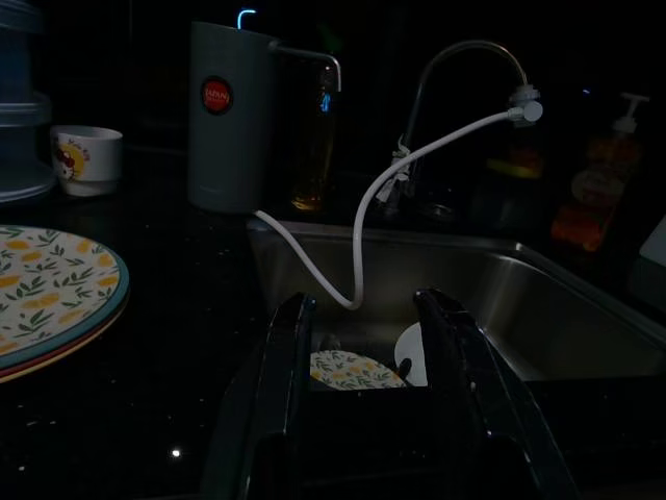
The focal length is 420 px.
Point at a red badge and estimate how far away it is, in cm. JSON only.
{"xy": [215, 91], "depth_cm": 52.5}
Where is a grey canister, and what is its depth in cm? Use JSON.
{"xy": [232, 70], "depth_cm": 51.6}
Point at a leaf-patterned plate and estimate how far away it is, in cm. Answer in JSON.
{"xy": [343, 370], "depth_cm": 63.3}
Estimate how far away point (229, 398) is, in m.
0.075
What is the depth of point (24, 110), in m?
0.463
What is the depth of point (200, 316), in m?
0.355
